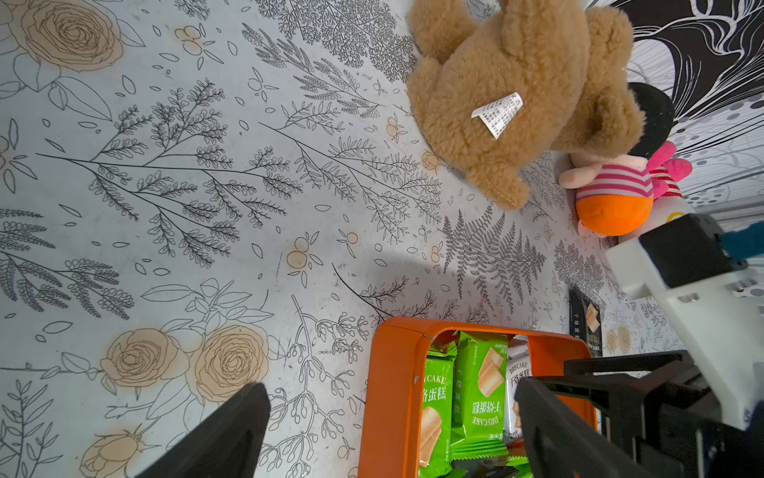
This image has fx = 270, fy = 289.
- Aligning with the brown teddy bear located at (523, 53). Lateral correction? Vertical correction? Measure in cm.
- Right by 8.8 cm and up by 11.0 cm
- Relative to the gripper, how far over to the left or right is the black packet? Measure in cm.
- Right by 23.3 cm
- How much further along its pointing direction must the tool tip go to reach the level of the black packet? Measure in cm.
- About 19.0 cm
